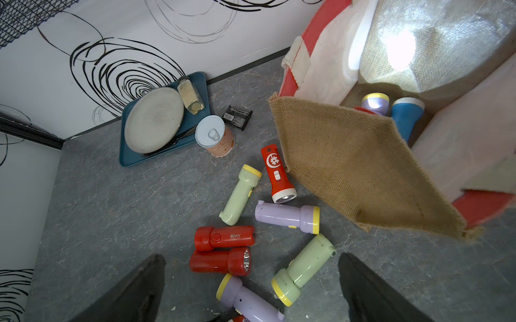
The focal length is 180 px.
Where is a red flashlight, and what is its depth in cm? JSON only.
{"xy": [232, 262], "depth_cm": 33.0}
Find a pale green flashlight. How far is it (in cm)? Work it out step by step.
Position in the image: (250, 176)
Edges: (225, 222), (253, 168)
Span in the image = √((253 - 225)² + (222 - 168)²) = 61 px
Actual span ≈ 11.8 cm
Depth = focal length · actual span / span in the image = 180 · 11.8 / 61 = 34.8 cm
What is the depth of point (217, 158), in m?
0.46
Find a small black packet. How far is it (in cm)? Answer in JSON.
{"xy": [235, 116], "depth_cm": 46.0}
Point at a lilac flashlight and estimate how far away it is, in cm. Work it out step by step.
Position in the image: (275, 213)
Edges: (255, 213), (319, 220)
Span in the image = √((319 - 255)² + (220 - 213)²) = 64 px
Actual span ≈ 11.8 cm
Depth = focal length · actual span / span in the image = 180 · 11.8 / 64 = 33.2 cm
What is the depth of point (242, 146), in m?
0.45
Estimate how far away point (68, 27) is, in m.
0.41
